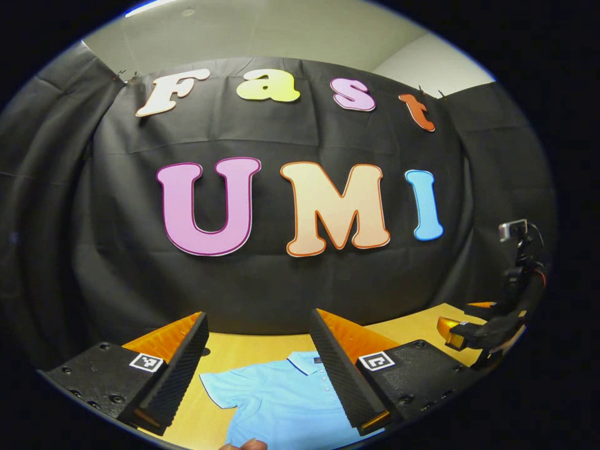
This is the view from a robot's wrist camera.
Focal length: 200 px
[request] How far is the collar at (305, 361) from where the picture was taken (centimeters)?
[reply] In camera coordinates, the collar at (305, 361) has a depth of 39.7 cm.
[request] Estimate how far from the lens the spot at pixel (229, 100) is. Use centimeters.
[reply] Measured from the camera, the spot at pixel (229, 100) is 57.9 cm away.
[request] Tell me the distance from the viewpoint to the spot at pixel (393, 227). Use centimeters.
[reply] The distance between the lens and the spot at pixel (393, 227) is 58.9 cm.
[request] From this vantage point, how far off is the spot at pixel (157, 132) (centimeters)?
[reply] The camera is separated from the spot at pixel (157, 132) by 50.6 cm.
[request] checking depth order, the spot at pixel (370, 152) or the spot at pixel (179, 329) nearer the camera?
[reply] The spot at pixel (370, 152) and the spot at pixel (179, 329) differ in depth, and the closer of them is the spot at pixel (179, 329).
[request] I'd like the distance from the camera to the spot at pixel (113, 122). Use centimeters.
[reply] Measured from the camera, the spot at pixel (113, 122) is 45.0 cm away.
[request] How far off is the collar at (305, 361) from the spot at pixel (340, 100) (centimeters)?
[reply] Taking depth into account, the spot at pixel (340, 100) and the collar at (305, 361) are 102.0 cm apart.
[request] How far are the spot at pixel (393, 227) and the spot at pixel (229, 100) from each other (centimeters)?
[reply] The vector from the spot at pixel (393, 227) to the spot at pixel (229, 100) has a length of 76.2 cm.
